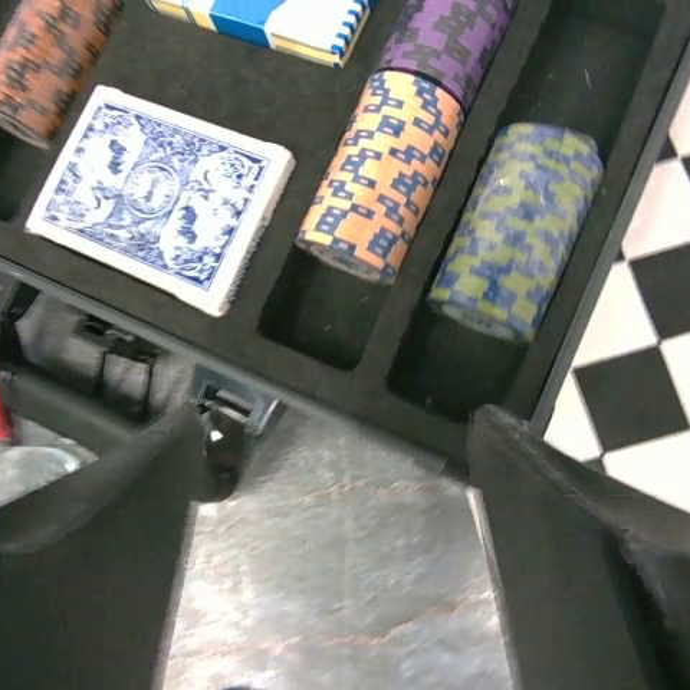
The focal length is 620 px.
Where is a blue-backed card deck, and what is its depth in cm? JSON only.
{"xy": [164, 186], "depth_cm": 23.6}
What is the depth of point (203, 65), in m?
0.250
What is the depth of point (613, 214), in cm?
21.6
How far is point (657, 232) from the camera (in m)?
0.261
